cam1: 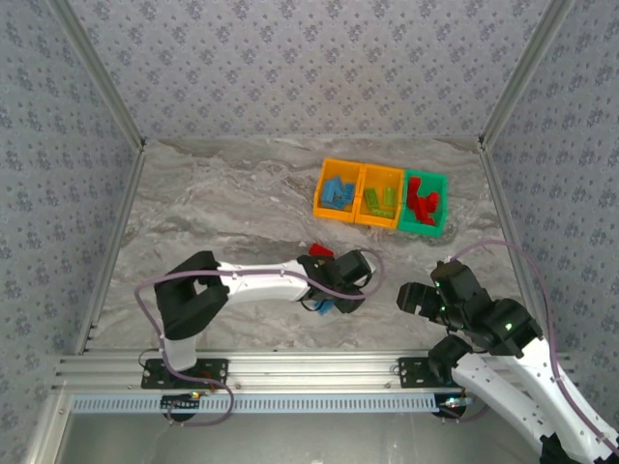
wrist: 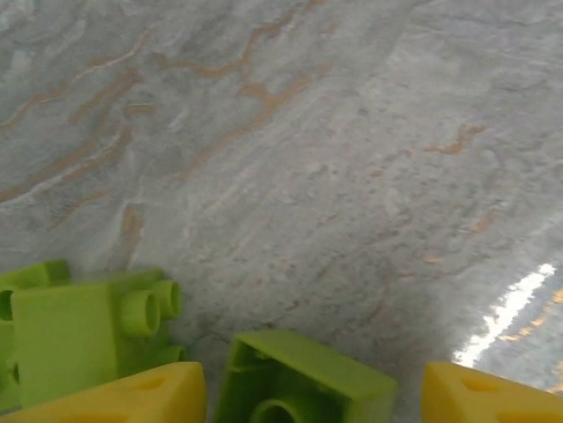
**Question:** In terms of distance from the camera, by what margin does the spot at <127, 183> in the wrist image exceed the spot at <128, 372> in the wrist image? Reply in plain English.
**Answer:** The extra depth of the spot at <127, 183> in the wrist image over the spot at <128, 372> in the wrist image is 30 millimetres.

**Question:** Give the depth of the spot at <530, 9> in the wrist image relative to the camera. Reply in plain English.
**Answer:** The distance between the camera and the spot at <530, 9> in the wrist image comes out to 113 millimetres.

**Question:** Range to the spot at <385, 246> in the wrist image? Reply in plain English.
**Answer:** The depth of the spot at <385, 246> in the wrist image is 114 millimetres.

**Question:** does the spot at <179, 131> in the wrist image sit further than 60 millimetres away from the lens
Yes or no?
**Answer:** yes

